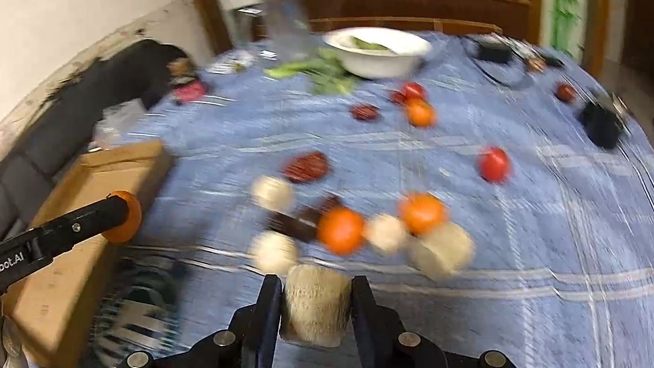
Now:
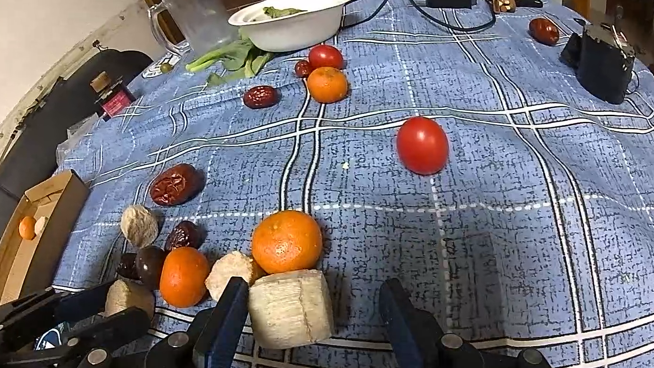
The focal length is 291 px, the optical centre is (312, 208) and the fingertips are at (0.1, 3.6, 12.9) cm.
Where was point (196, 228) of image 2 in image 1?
[340, 200]
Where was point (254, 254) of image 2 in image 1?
[406, 216]
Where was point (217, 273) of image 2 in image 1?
[373, 229]
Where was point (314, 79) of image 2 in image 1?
[415, 108]
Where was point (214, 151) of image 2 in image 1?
[332, 146]
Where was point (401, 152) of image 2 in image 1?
[479, 167]
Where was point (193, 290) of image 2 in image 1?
[359, 239]
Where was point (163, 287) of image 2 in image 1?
[325, 237]
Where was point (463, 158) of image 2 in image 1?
[513, 175]
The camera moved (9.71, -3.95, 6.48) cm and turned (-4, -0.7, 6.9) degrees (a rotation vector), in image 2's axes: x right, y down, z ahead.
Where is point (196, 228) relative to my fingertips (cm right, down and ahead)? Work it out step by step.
In image 1: (340, 200)
Lens distortion: small
Corrected for the turn = (340, 200) rotated by (4, 0.7, -6.9) degrees = (341, 176)
Parallax in x = 341 - 196 = 145 px
Pixels from centre = 341 - 312 = 29 px
Depth = (focal length · move right - pixels from centre · move ahead) / parallax = (291 · 9.71 - 29 · 6.48) / 145 = (2825.61 - 187.92) / 145 = 2637.69 / 145 = 18.2 cm
Right of the camera ≈ -7.7 cm
Down from the camera ≈ 1.3 cm
Offset = (right, down, depth) - fingertips = (-7.7, 1.3, 18.2) - (0.1, 3.6, 12.9) = (-7.8, -2.3, 5.3) cm
If I closed now, would that point be between the fingertips? no
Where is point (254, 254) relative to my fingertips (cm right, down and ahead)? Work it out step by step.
In image 1: (406, 216)
Lens distortion: small
Corrected for the turn = (406, 216) rotated by (4, 0.7, -6.9) degrees = (409, 184)
Parallax in x = 409 - 254 = 155 px
Pixels from centre = 409 - 312 = 97 px
Depth = (focal length · move right - pixels from centre · move ahead) / parallax = (291 · 9.71 - 97 · 6.48) / 155 = (2825.61 - 628.56) / 155 = 2197.05 / 155 = 14.2 cm
Right of the camera = (x - centre x) · depth / focal length = (254 - 312) · 14.2 / 291 = -2.8 cm
Down from the camera = (y - centre y) · depth / focal length = (254 - 208) · 14.2 / 291 = 2.2 cm
Offset = (right, down, depth) - fingertips = (-2.8, 2.2, 14.2) - (0.1, 3.6, 12.9) = (-2.9, -1.4, 1.3) cm
If I closed now, would that point be between the fingertips? no
